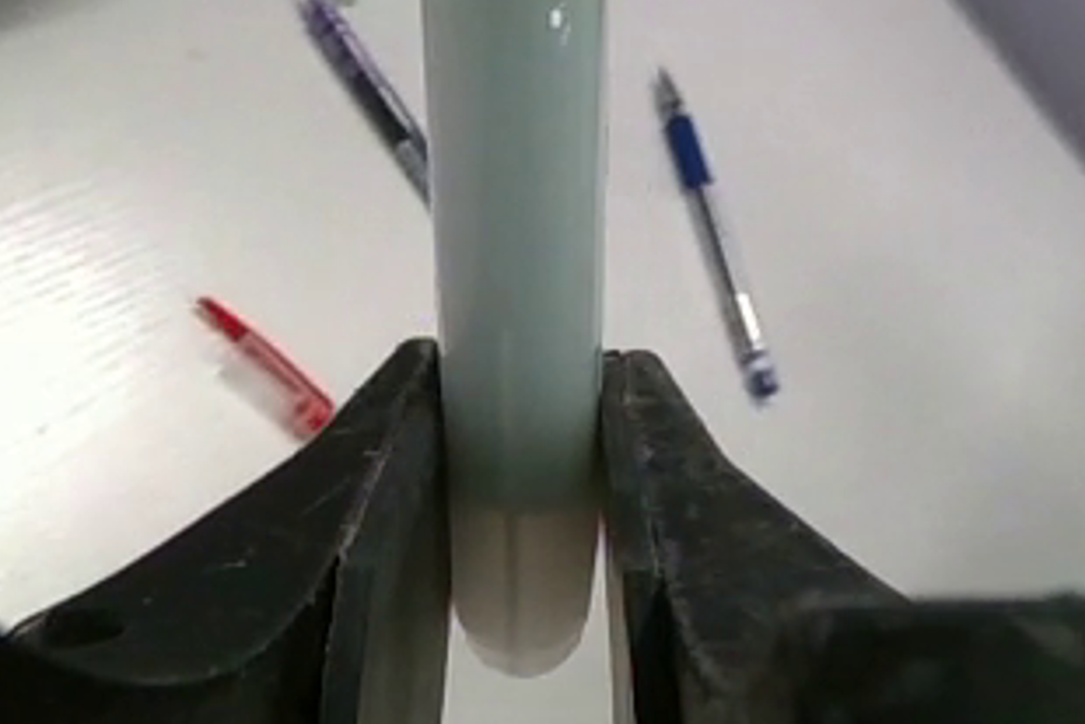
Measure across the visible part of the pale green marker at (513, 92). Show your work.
True span: about 1.4 cm
Opposite edges: (428, 92), (600, 92)
Span in pixels = 600 - 428 = 172 px
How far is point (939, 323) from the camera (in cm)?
56.8
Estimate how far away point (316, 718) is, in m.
0.050
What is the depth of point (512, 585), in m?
0.124
